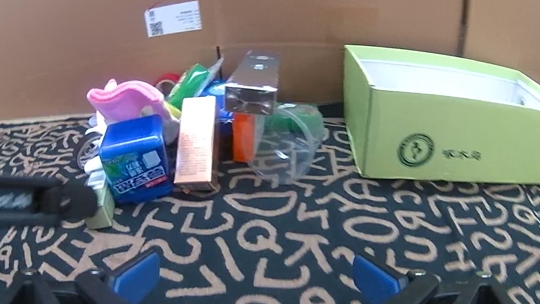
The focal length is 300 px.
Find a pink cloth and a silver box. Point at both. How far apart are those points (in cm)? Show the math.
Pink cloth: pixel (123, 99), depth: about 24.2 cm
Silver box: pixel (253, 86), depth: about 22.1 cm
Difference in the image plane: about 11.6 cm
Depth difference = 24.2 - 22.1 = 2.1 cm
Total distance = sqrt(difference in the image plane^2 + depth difference^2) = sqrt(11.6^2 + 2.1^2) = 11.8 cm
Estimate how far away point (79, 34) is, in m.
0.367
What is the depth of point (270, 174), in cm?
27.1
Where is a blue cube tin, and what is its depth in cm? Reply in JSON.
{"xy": [134, 158], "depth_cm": 23.2}
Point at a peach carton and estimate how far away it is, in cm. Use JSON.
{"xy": [194, 144], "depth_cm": 25.8}
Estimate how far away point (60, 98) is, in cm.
44.2
